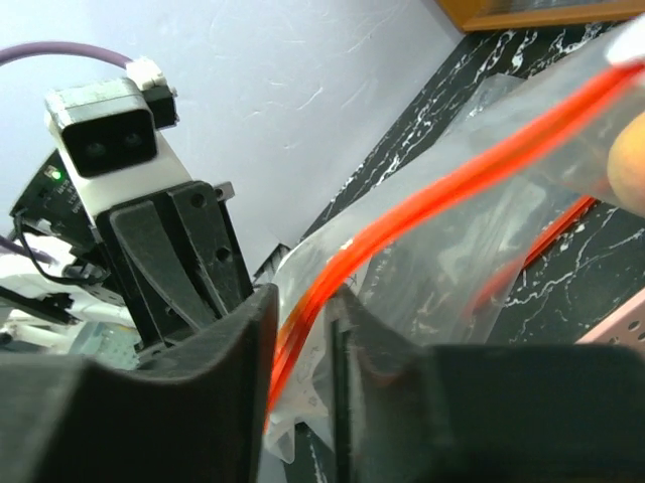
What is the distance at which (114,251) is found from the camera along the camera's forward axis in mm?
205

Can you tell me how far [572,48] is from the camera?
1.569ft

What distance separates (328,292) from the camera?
131 millimetres

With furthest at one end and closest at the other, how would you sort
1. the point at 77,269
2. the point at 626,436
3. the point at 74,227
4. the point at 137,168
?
the point at 77,269
the point at 74,227
the point at 137,168
the point at 626,436

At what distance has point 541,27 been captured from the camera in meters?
0.542

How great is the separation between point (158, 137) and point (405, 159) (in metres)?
0.483

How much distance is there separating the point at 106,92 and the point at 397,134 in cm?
58.1

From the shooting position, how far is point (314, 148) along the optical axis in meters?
0.747

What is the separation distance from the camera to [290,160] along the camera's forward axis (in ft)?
2.456

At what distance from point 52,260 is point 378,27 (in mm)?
601

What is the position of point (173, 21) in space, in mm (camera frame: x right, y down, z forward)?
(-227, -340, 596)

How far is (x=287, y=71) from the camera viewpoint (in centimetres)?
67.3

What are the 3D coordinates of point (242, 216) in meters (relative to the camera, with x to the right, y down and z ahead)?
(-0.159, -0.056, 0.781)

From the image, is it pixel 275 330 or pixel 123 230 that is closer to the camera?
pixel 275 330

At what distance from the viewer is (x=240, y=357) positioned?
0.276 ft

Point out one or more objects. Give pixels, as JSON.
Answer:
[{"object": "zipper strip", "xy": [454, 181]}]

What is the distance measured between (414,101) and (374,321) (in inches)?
27.25

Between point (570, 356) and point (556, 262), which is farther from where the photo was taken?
point (556, 262)
